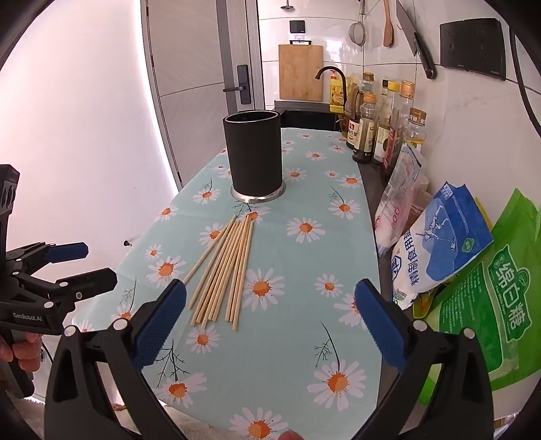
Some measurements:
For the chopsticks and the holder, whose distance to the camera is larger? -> Looks like the holder.
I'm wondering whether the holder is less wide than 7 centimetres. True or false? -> false
